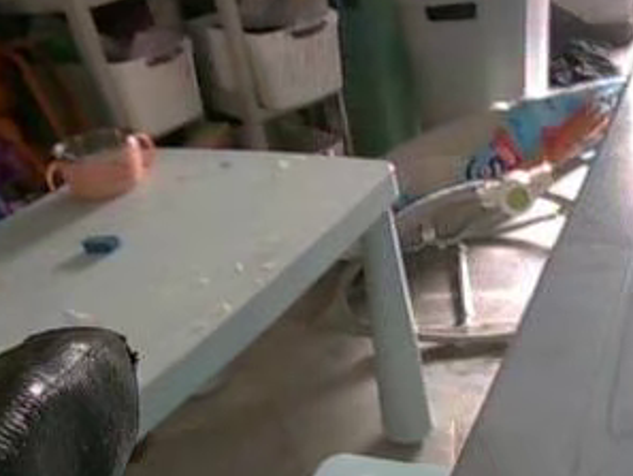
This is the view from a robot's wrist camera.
Which of pixel <69, 210> and pixel <604, 289> is the camera farther from?
Answer: Pixel <69, 210>
Which of pixel <50, 455> and pixel <235, 235> is the camera farther from?
Answer: Pixel <235, 235>
Which of pixel <252, 297> and pixel <557, 374> is the camera farther from?
Answer: Pixel <252, 297>
Find the depth of pixel <73, 184>. I need it in cm.
Answer: 126 centimeters
Work out how far pixel <252, 297> is from pixel <73, 184>. I need it in cm.
Answer: 46 centimeters
How far is pixel <69, 210> to pixel <557, 374>, in cm?
Answer: 107 centimeters
